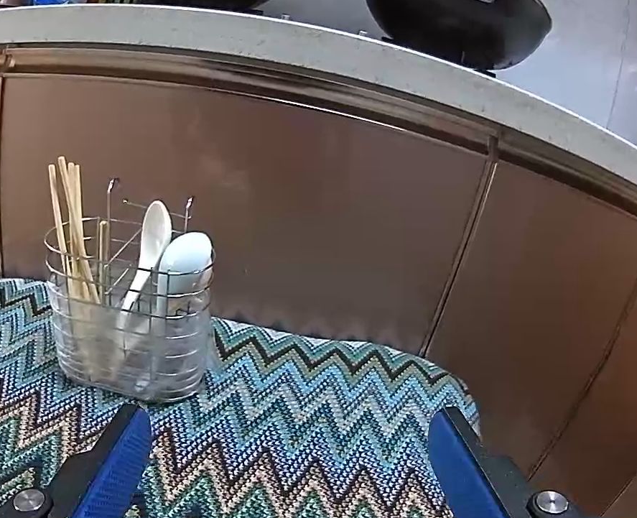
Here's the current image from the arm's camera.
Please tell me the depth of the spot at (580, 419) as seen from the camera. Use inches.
23.7 inches.
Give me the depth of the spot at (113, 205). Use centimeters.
46.0 centimeters.
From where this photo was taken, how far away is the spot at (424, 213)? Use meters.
0.472 meters.
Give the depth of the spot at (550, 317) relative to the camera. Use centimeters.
52.8 centimeters.
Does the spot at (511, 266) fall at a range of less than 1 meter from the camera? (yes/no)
Yes.
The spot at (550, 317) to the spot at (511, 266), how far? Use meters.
0.104 meters.
